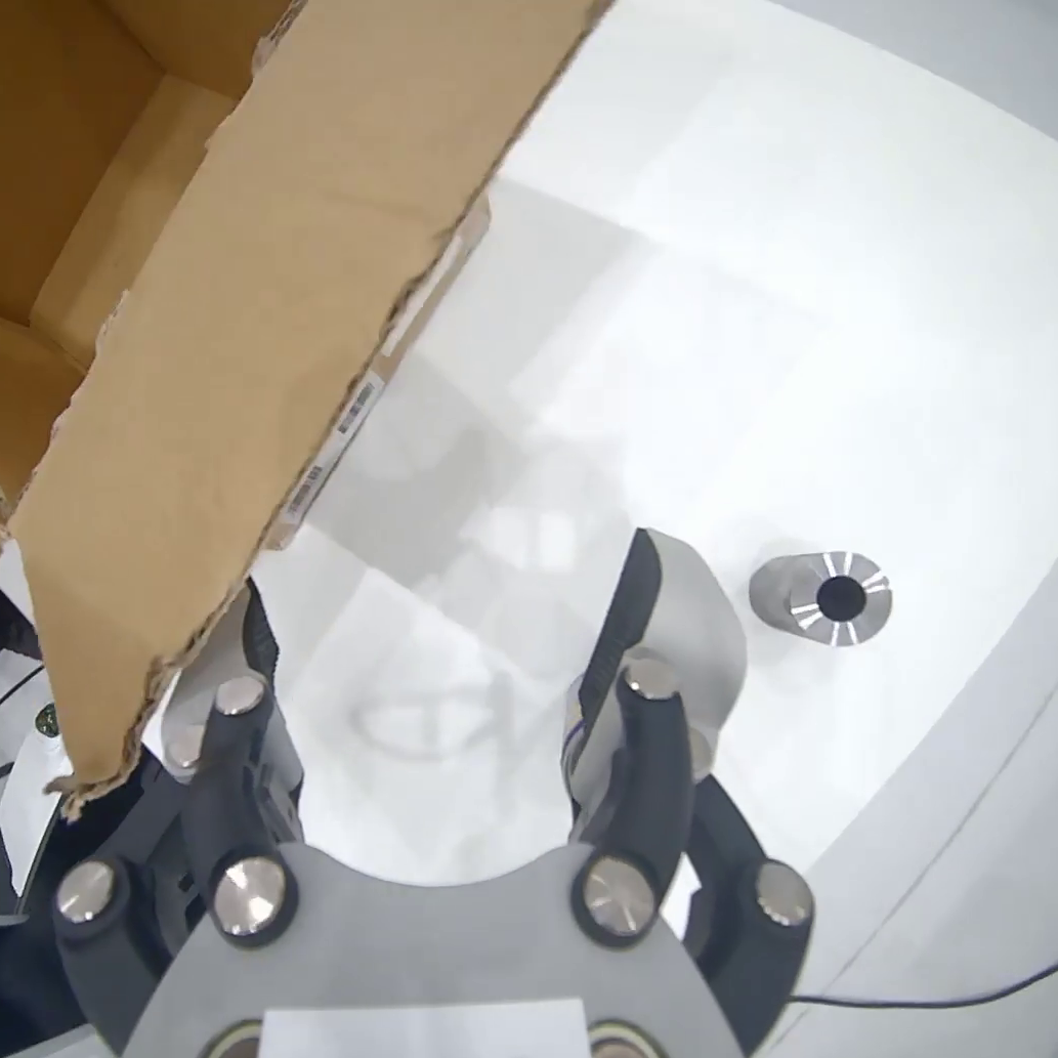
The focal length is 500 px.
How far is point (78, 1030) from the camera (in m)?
0.515
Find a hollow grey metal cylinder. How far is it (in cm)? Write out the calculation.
Pixel: (834, 598)
Edge pixels: (750, 598), (891, 598)
Apparent span = 891 - 750 = 141 px
Actual span ≈ 5.7 cm
Depth = focal length × actual span / apparent span = 500 × 5.7 / 141 = 20.2 cm
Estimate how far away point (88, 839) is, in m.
0.665
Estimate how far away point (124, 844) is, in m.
0.074
